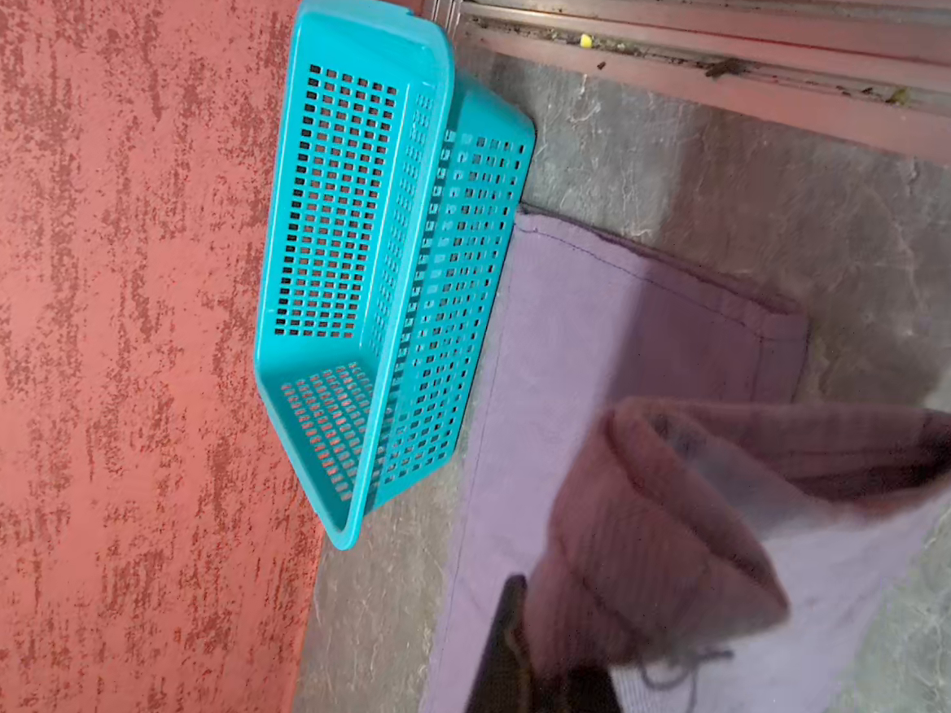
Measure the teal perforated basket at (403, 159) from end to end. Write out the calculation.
Actual size ≈ 33.2 cm
Endpoints: (349, 547), (423, 20)
Apparent size = sqrt((423 - 349)^2 + (547 - 20)^2) = 532 px
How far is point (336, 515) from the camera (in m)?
0.426
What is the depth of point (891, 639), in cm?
23.4
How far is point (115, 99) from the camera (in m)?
0.433
